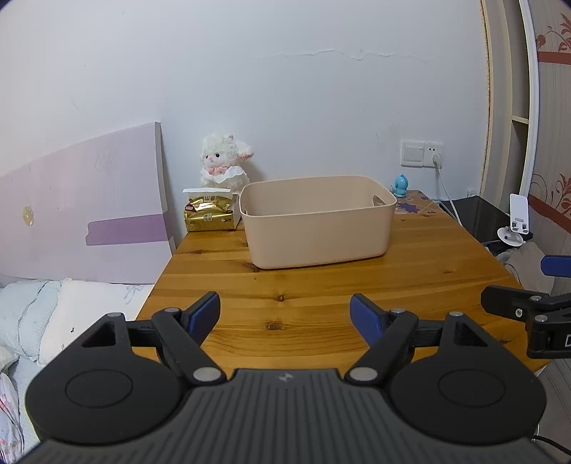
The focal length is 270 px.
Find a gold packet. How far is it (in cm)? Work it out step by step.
Location: (211, 208)
Edges: (211, 188), (213, 230)
Span in pixels = sqrt((213 - 211)**2 + (230 - 188)**2) = 42 px
True span ~ 10.8 cm
Depth = focal length * true span / span in pixels = 270 * 10.8 / 42 = 69.4 cm
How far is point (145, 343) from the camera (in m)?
0.089
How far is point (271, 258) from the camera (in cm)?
48.8
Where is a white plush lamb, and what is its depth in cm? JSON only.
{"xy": [223, 152], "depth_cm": 71.3}
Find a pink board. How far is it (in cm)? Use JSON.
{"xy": [94, 197], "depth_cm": 76.6}
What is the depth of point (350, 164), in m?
0.844
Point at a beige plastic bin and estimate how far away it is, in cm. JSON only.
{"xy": [308, 221], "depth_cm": 44.7}
